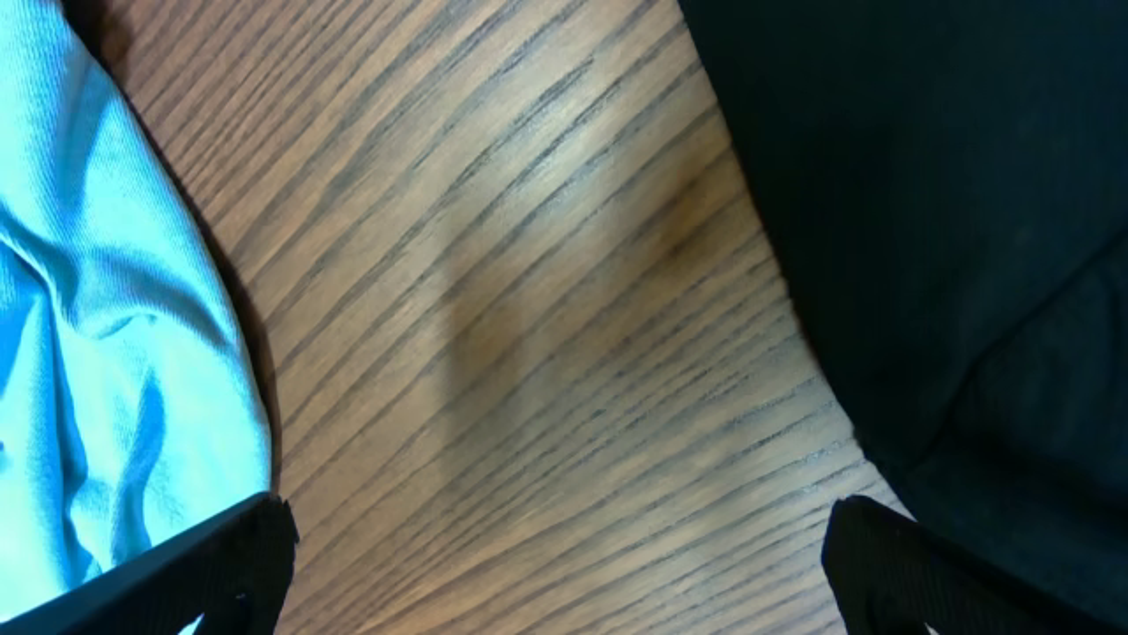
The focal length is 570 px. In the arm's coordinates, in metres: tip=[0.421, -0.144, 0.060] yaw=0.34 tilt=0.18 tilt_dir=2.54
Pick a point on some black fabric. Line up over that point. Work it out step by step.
Black fabric: pixel (926, 113)
Going straight down, the gripper lands at: (585, 374)
Error right in the image ≈ 0.077 m
Error up in the image ≈ 0.067 m
Image right, in the arm's axes = (cos(yaw), sin(yaw)) = (cos(0.34), sin(0.34)) = (0.943, 0.333)
Image up, in the arm's axes = (-sin(yaw), cos(yaw)) = (-0.333, 0.943)
Move = error right · image right + error up · image up = 0.077 · (0.943, 0.333) + 0.067 · (-0.333, 0.943) = (0.050, 0.089) m
Target = tip + move = (0.421, -0.144) + (0.050, 0.089) = (0.471, -0.055) m
Distance to move = √(0.050² + 0.089²) = 0.102 m
Lined up before the move (within 0.02 m)? 0.102 ≥ 0.02, so no
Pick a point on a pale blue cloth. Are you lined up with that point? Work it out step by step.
Pale blue cloth: pixel (134, 434)
Going straight down, the gripper lands at: (585, 374)
Error right in the image ≈ -0.145 m
Error up in the image ≈ -0.028 m
Image right, in the arm's axes = (cos(yaw), sin(yaw)) = (cos(0.34), sin(0.34)) = (0.943, 0.333)
Image up, in the arm's axes = (-sin(yaw), cos(yaw)) = (-0.333, 0.943)
Move = error right · image right + error up · image up = -0.145 · (0.943, 0.333) + (-0.028) · (-0.333, 0.943) = (-0.127, -0.075) m
Target = tip + move = (0.421, -0.144) + (-0.127, -0.075) = (0.294, -0.219) m
Distance to move = √((-0.127)² + (-0.075)²) = 0.147 m
Lined up (within 0.02 m)? 0.147 ≥ 0.02, so no
